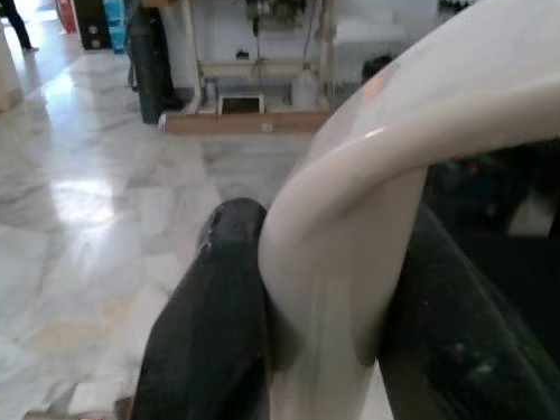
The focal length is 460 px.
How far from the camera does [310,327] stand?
0.232 feet

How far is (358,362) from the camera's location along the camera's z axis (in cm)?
7.9

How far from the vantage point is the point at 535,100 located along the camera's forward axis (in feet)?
0.212

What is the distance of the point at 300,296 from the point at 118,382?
3.438ft

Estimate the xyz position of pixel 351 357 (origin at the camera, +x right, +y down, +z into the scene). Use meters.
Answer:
(0.012, 0.025, 0.076)

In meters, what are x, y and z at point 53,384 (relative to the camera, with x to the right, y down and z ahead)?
(-0.507, 0.391, 0.977)

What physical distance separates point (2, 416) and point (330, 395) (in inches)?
42.72

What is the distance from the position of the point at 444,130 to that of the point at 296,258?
3.1 cm

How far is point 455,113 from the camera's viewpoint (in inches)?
2.80

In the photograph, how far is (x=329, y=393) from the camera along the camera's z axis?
9.1cm

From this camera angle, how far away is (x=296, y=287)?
66mm

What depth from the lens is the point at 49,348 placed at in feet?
3.493

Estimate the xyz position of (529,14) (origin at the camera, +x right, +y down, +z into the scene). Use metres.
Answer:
(0.037, -0.029, 0.070)

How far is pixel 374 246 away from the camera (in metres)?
0.060

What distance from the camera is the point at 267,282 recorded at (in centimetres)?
6.9

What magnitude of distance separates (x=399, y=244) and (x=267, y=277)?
0.066ft

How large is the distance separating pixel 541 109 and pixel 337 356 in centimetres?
4.8

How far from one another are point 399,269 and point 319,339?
1.8cm
